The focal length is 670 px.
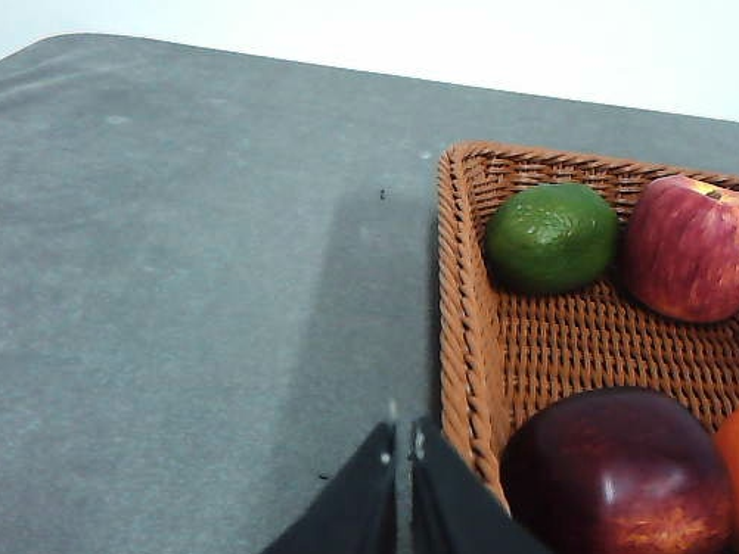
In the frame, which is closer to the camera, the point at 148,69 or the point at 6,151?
the point at 6,151

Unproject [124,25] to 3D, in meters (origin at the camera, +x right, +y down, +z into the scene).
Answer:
(-0.253, -0.261, 0.718)

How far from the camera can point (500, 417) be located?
0.270m

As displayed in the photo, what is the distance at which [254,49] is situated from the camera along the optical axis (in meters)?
0.717

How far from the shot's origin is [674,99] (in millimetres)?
702

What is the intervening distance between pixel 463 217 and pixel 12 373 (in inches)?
8.22

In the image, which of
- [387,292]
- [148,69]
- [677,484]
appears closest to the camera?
[677,484]

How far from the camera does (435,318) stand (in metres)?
0.356

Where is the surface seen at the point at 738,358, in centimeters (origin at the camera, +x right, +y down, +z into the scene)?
(18.8, 4.2, 33.2)

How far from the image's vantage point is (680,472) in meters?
0.190

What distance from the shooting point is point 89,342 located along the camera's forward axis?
31.8 cm

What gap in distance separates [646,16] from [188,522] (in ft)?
2.103

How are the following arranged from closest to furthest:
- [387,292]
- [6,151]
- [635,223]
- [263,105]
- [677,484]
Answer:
[677,484], [635,223], [387,292], [6,151], [263,105]

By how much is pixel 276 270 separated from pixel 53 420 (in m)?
0.142

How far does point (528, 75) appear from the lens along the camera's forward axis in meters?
0.703

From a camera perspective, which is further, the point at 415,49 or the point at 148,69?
the point at 415,49

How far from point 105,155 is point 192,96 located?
0.144m

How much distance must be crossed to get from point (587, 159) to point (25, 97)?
1.450ft

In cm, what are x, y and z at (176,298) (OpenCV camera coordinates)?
(-9.9, 1.1, 35.2)

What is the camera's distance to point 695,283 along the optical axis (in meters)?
0.322

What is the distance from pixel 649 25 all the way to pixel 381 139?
0.320 meters

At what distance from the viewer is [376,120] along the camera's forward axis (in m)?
0.604
